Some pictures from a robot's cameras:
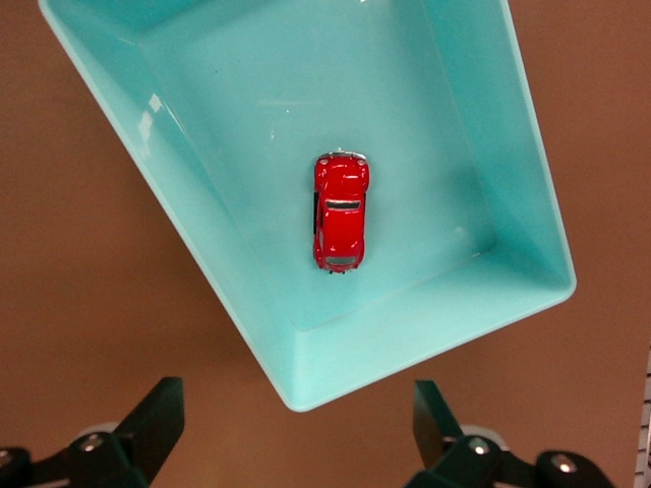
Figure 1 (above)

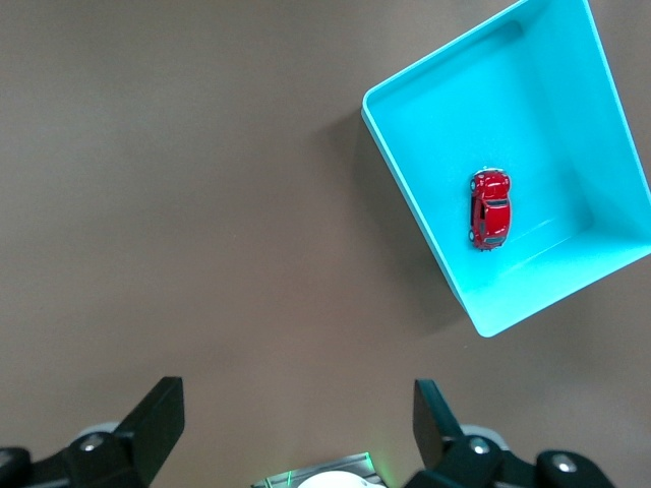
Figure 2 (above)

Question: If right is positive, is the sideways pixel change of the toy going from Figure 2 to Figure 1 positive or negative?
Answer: negative

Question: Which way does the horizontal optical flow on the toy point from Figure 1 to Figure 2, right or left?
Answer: right

